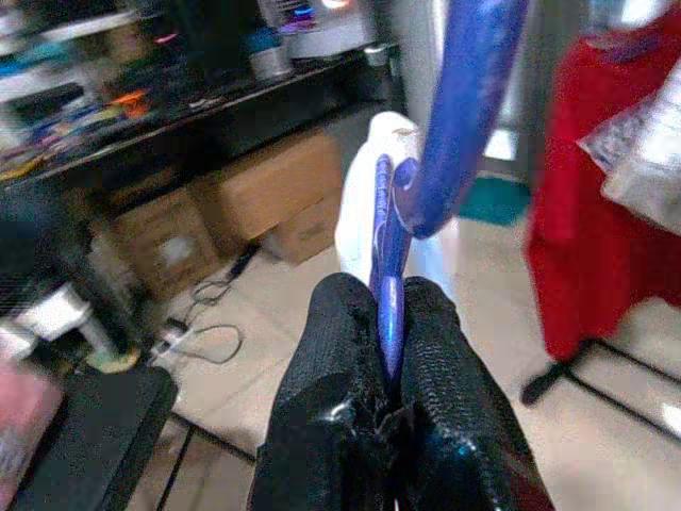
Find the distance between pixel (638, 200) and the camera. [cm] 59.7 cm
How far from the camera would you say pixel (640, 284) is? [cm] 82.6 cm
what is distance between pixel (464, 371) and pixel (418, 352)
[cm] 0.8 cm
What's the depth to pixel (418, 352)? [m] 0.069 m
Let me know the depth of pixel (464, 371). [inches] 2.6 in
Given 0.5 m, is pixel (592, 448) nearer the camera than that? no
